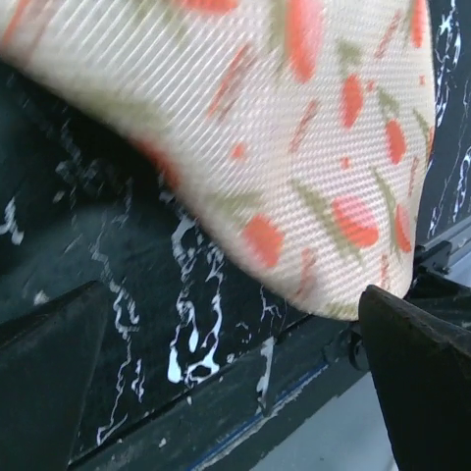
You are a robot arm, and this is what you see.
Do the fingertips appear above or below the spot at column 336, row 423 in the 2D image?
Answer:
Above.
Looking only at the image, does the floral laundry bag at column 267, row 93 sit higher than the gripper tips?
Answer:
Yes.
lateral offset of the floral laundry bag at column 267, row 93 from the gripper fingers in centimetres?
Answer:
1.2 centimetres to the right.
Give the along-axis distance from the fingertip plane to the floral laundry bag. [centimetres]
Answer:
About 4.1 centimetres.
